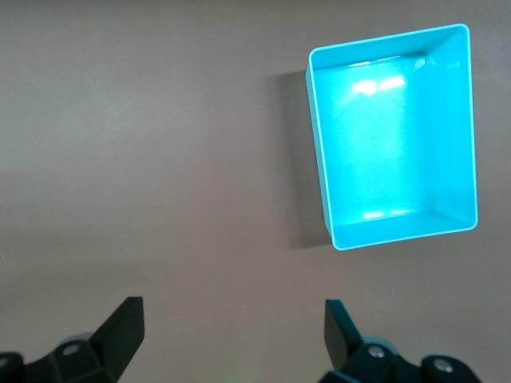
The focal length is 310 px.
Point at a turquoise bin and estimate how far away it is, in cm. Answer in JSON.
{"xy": [391, 96], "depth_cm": 57.6}
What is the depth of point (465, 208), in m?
0.533
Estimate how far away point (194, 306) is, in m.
0.639
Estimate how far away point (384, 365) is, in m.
0.097
